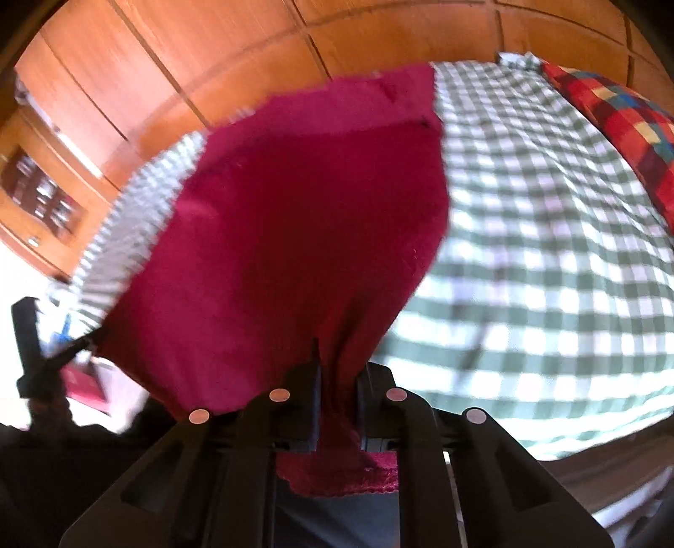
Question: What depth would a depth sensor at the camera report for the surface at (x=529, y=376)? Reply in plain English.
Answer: Roughly 12.4cm from the viewpoint.

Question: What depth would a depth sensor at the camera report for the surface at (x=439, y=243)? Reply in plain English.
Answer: Roughly 16.8cm from the viewpoint.

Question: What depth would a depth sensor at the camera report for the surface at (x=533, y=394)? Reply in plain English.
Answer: Roughly 12.1cm from the viewpoint.

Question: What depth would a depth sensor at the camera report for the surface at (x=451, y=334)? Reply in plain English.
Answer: Roughly 15.1cm from the viewpoint.

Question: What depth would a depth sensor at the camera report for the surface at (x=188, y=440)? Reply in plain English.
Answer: Roughly 5.4cm from the viewpoint.

